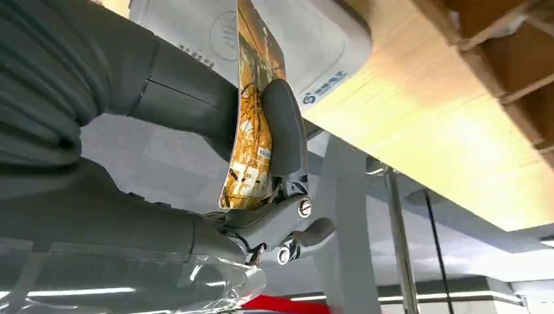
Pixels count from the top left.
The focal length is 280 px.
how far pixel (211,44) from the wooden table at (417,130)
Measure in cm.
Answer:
~20.4 cm
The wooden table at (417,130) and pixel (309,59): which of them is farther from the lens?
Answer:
the wooden table at (417,130)
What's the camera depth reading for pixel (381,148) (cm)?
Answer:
~29.7 cm
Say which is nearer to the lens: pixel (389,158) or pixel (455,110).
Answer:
pixel (455,110)
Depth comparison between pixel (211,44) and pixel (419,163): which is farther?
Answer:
pixel (419,163)
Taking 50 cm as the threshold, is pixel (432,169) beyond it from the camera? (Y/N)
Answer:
N
